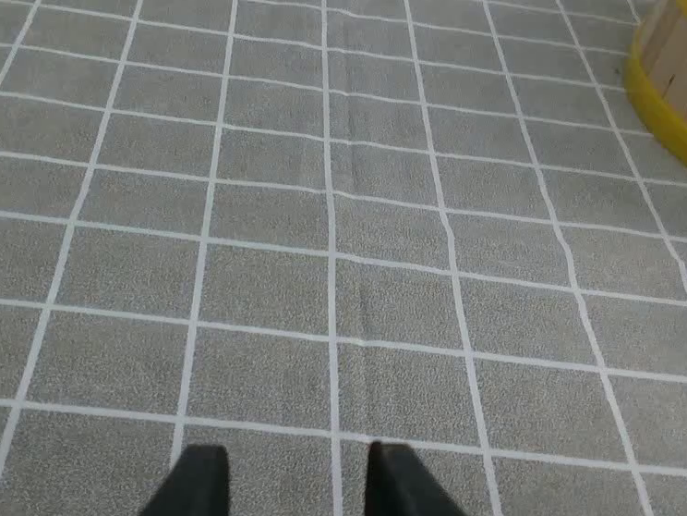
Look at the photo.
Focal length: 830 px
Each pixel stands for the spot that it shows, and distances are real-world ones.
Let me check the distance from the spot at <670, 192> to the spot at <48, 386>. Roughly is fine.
29 cm
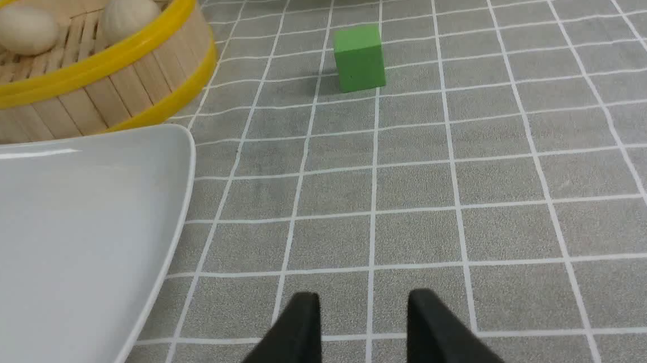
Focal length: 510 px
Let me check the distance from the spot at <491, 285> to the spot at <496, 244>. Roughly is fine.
3 cm
